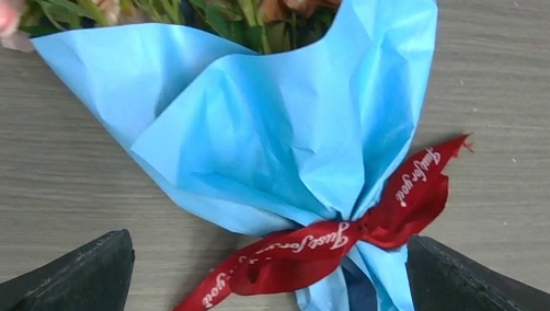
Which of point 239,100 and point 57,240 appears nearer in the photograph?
point 239,100

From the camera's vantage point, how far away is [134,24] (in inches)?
10.61

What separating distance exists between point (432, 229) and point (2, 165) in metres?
0.31

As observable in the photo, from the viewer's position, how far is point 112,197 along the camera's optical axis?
318mm

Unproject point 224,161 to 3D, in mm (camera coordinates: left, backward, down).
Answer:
(29, -272, 4)

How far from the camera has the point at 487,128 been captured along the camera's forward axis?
0.39m

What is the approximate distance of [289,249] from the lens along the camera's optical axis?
0.903ft

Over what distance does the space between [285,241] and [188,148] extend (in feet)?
0.26

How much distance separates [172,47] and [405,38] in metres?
0.14

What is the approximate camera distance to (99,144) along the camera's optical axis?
0.32 meters

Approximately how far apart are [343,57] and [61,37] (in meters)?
0.15

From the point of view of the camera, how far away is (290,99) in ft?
0.80

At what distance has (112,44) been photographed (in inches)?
10.51

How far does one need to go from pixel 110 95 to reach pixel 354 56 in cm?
13.6

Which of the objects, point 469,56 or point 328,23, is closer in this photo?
point 328,23

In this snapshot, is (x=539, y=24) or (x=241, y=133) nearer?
(x=241, y=133)

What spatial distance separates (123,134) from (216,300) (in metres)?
0.12

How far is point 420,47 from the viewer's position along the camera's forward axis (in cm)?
29.2

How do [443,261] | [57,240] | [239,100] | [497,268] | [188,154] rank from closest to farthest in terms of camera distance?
[443,261], [188,154], [239,100], [57,240], [497,268]

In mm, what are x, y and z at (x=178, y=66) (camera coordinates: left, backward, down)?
(56, -277, -51)

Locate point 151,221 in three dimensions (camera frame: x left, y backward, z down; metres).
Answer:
(0.084, -0.322, 0.046)

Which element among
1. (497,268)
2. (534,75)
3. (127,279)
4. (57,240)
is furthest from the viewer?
(534,75)

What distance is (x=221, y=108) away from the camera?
10.53 inches
